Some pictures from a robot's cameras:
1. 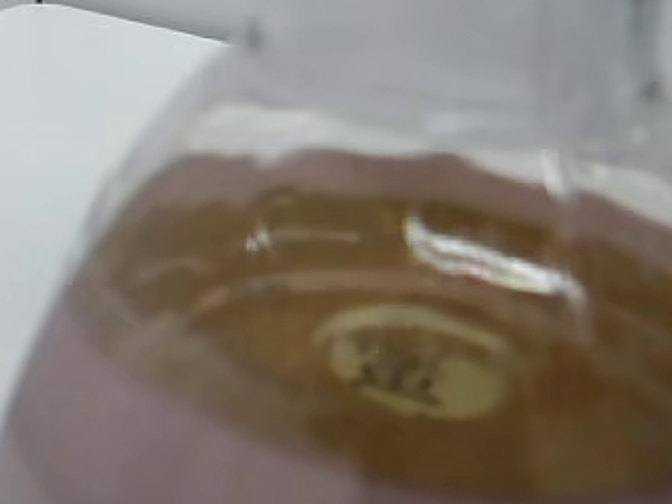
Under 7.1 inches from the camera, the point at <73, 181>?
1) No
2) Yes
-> 1
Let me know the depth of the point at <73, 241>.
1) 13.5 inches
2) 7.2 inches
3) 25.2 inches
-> 1
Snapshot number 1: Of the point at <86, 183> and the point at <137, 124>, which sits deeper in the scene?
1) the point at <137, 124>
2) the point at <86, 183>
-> 1
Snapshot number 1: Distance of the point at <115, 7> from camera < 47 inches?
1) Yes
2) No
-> 1
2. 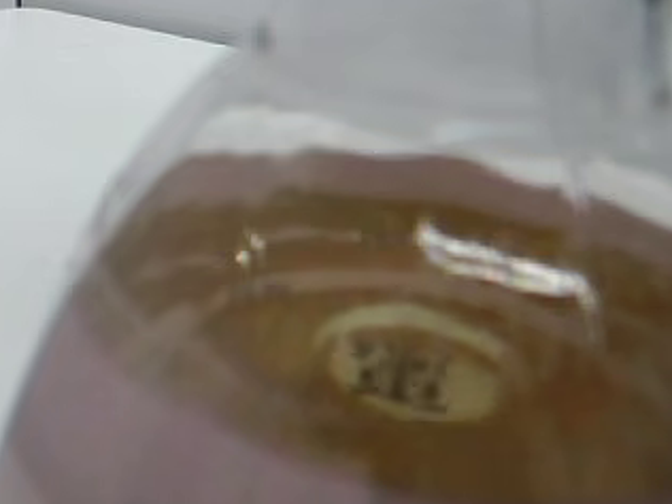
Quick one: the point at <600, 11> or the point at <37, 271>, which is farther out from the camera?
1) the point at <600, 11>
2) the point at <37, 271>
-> 1
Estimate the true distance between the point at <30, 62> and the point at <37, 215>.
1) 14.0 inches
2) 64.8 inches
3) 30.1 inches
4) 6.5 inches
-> 4
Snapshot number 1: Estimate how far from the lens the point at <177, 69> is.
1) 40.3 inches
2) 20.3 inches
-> 2
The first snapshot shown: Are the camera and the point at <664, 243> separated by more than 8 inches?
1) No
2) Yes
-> 2
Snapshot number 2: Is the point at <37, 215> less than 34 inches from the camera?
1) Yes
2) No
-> 1
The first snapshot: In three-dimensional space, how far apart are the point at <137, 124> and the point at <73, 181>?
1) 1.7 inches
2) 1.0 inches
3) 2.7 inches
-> 3
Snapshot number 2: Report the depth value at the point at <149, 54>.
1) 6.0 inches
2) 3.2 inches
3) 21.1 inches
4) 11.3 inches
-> 3
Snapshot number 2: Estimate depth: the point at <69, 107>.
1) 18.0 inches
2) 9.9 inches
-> 1
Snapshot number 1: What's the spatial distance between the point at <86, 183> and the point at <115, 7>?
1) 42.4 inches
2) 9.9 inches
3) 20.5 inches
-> 2
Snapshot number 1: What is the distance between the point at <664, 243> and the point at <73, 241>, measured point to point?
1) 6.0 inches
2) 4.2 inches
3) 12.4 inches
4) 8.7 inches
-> 4
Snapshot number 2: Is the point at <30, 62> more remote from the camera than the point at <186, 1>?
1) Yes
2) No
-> 2
